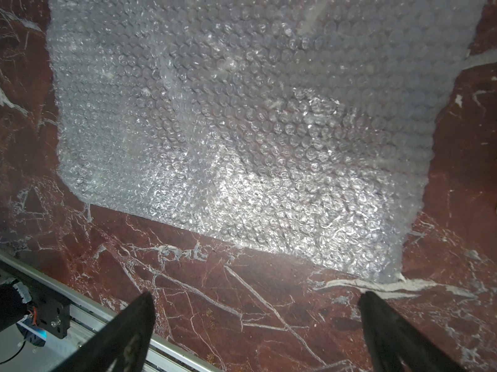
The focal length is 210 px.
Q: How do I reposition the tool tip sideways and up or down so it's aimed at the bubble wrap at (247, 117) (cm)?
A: left 1.0 and up 5.2
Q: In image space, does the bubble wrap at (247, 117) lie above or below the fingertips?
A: above
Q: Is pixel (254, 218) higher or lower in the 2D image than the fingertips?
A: higher
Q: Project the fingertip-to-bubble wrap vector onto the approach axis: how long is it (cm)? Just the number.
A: 14.1
